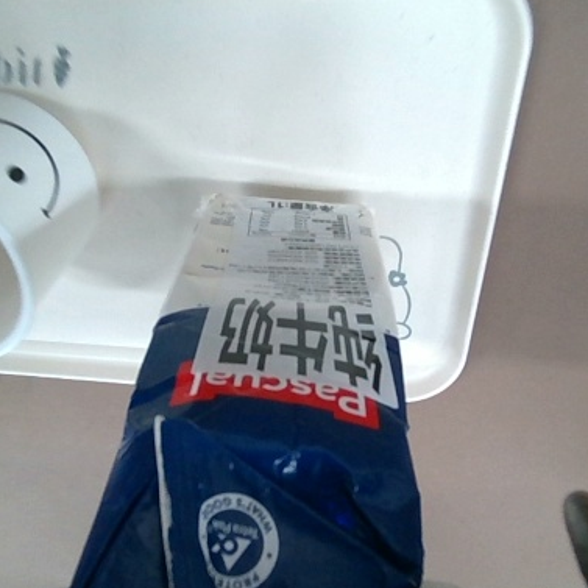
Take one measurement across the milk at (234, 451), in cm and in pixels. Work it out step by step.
Actual size ≈ 6.4 cm
Endpoints: (126, 417), (420, 511)
Size in pixels = √((420 - 126)² + (511 - 417)²) = 309 px
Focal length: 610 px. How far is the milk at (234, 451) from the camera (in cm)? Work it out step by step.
Depth = focal length × actual size / size in pixels = 610 × 6.4 / 309 = 12.6 cm
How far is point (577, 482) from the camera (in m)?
0.386
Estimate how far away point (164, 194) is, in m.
0.292
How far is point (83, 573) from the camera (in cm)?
10.6
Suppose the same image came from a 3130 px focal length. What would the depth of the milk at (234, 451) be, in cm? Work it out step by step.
Depth = focal length × actual size / size in pixels = 3130 × 6.4 / 309 = 64.8 cm
